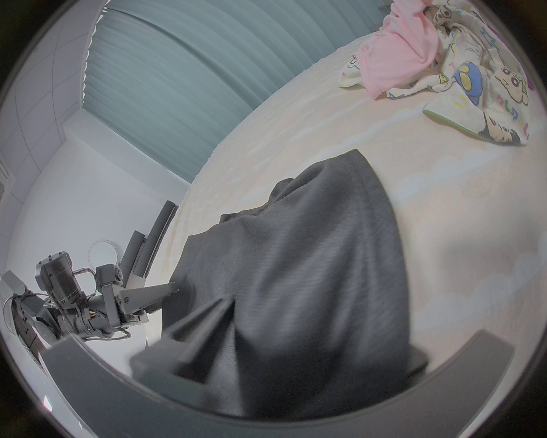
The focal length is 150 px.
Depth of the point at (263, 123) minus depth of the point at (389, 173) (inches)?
approx. 13.8 in
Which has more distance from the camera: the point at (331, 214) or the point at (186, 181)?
the point at (186, 181)
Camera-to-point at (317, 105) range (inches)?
approx. 8.8 in
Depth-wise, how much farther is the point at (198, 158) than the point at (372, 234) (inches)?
approx. 69.8 in
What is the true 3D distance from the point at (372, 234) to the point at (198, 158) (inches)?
approx. 89.0 in
